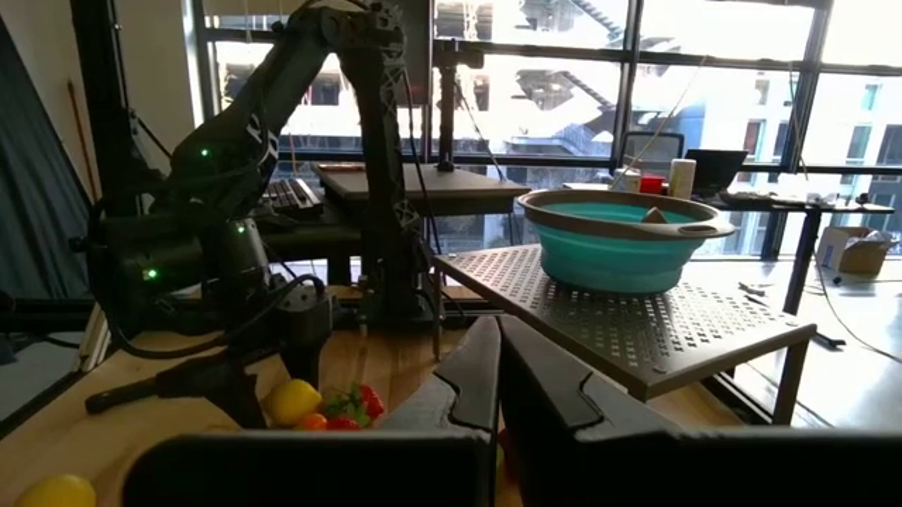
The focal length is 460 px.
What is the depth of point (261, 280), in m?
0.416
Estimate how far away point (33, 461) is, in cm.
38.8
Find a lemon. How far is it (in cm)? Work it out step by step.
Position in the image: (292, 400)
Opposite edges: (279, 385), (302, 415)
Apparent span = √((302 - 279)² + (415 - 385)²) = 38 px
Real span ≈ 3.6 cm
Distance from the camera = focal length × real span / apparent span = 460 × 3.6 / 38 = 43.6 cm
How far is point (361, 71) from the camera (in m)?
0.536
